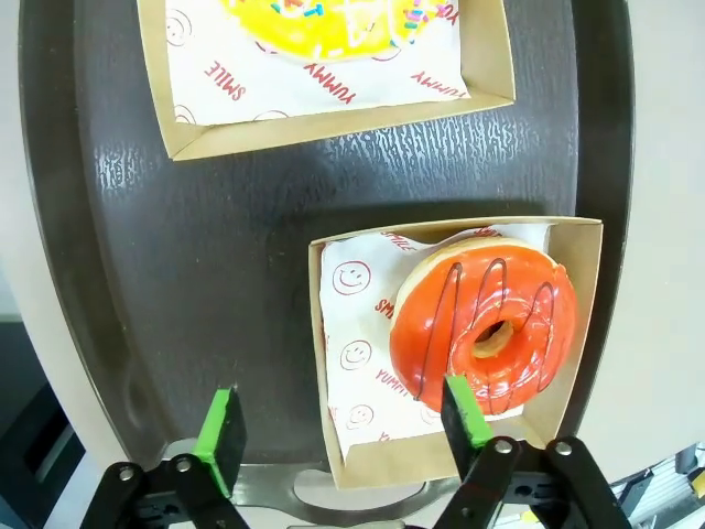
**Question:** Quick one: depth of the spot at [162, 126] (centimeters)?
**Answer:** Approx. 12.6 cm

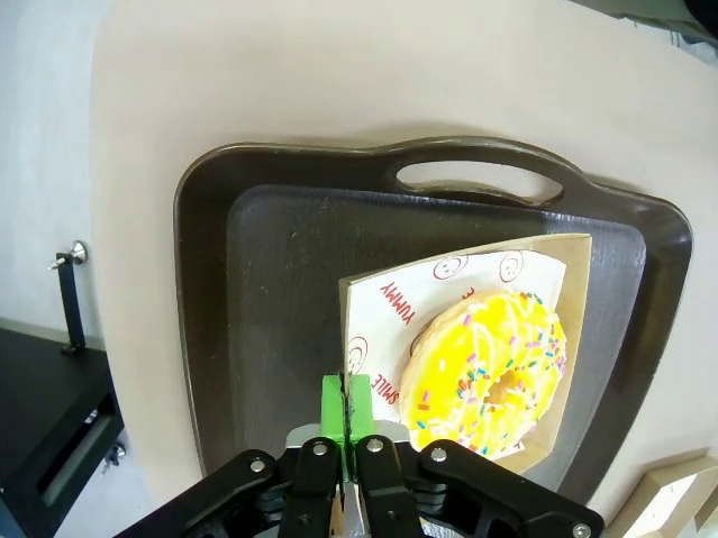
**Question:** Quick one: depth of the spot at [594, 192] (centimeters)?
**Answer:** Approx. 18.0 cm

